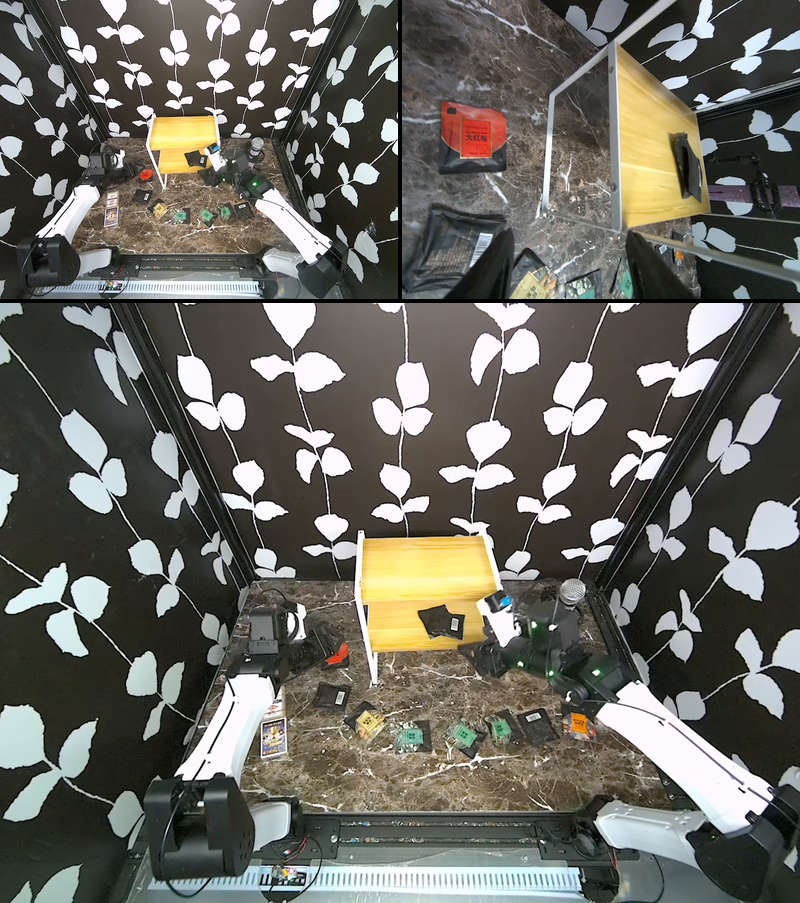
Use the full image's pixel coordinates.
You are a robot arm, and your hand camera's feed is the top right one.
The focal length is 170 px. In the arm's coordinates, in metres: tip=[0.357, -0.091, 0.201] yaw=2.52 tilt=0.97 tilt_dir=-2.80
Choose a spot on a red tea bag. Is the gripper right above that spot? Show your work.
Red tea bag: at (472, 137)
Spot straight below the gripper: (491, 214)
Error right in the picture ≈ -0.038 m
Error up in the picture ≈ 0.096 m
Picture right, in the arm's axes = (cos(yaw), sin(yaw)) = (cos(2.52), sin(2.52)) = (-0.813, 0.582)
Picture up, in the arm's axes = (-sin(yaw), cos(yaw)) = (-0.582, -0.813)
Move = error right × picture right + error up × picture up = -0.038 × (-0.813, 0.582) + 0.096 × (-0.582, -0.813) = (-0.025, -0.100) m
Goal = tip + move = (0.357, -0.091) + (-0.025, -0.100) = (0.332, -0.191) m
Distance to move = √((-0.025)² + (-0.100)²) = 0.103 m
Lined up (within 0.02 m)? 0.103 ≥ 0.02, so no
